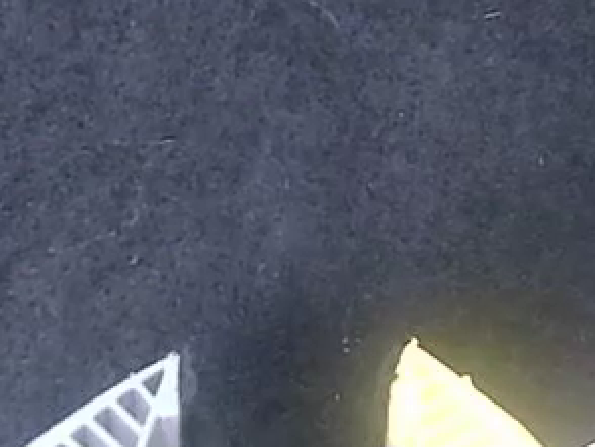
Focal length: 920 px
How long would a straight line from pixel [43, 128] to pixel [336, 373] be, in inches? 2.5 in
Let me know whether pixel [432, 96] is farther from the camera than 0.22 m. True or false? false
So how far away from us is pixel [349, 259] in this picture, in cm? 15.2 cm
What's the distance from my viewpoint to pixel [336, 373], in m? 0.151 m
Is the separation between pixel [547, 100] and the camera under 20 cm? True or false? true
